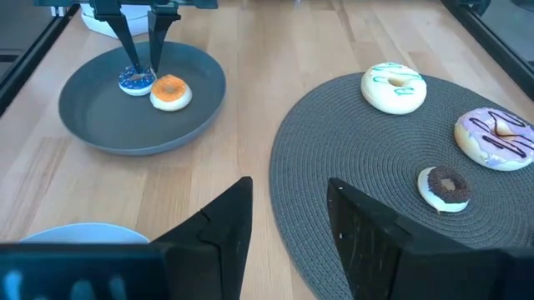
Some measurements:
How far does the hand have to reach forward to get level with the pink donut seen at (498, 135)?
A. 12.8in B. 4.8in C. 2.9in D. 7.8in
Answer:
D
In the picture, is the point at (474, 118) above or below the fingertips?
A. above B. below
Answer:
A
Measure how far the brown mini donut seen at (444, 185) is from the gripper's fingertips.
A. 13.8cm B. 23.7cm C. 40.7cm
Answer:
B
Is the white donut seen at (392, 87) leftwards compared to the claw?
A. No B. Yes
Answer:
A
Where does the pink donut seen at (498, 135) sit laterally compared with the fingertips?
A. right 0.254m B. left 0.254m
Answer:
A
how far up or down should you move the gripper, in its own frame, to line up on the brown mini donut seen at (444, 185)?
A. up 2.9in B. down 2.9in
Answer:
B
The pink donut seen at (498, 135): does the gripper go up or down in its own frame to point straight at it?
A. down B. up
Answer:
A
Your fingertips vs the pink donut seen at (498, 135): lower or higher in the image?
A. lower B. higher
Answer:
A
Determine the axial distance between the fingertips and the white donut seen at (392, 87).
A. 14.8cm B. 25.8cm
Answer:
B
